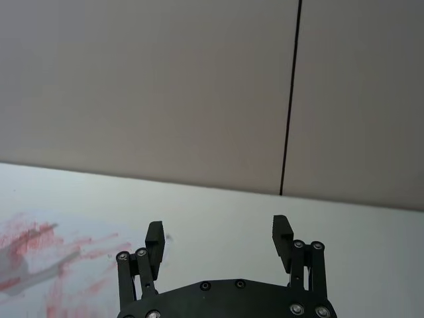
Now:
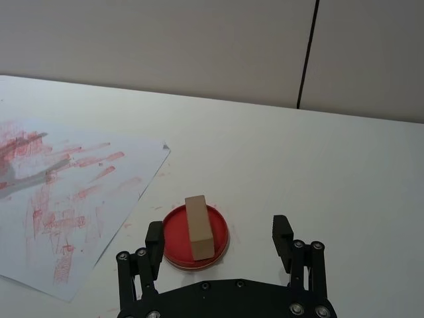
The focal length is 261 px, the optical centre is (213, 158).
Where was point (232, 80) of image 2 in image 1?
[223, 171]
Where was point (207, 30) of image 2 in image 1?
[202, 133]
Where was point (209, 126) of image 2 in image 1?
[206, 215]
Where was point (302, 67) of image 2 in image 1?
[282, 162]
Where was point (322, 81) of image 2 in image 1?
[299, 173]
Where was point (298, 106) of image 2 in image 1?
[281, 193]
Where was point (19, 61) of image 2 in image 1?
[32, 152]
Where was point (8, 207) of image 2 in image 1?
[21, 304]
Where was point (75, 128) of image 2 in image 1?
[84, 219]
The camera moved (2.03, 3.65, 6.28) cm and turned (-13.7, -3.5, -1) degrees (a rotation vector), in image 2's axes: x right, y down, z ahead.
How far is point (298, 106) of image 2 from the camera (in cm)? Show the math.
Match in image 1: (281, 193)
Lens distortion: small
Without the rotation = (281, 193) rotated by (13.7, 3.5, 1) degrees = (298, 132)
Shift in y = 132 - 106 = 26 px
Pixels from centre = 132 - 158 = -26 px
Depth = (focal length × move down - pixels from centre × move ahead) / shift = (261 × 3.65 - (-26) × 6.28) / 26 = (952.65 - (-163.28)) / 26 = 1115.93 / 26 = 42.9 cm
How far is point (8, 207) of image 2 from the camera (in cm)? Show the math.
Match in image 1: (21, 304)
Lens distortion: small
Without the rotation = (21, 304) rotated by (13.7, 3.5, 1) degrees = (59, 224)
Shift in x = 59 - 8 = 51 px
Pixels from centre = 59 - 213 = -154 px
Depth = (focal length × move right - pixels from centre × move ahead) / shift = (261 × 2.03 - (-154) × 6.28) / 51 = (529.83 - (-967.12)) / 51 = 1496.95 / 51 = 29.4 cm
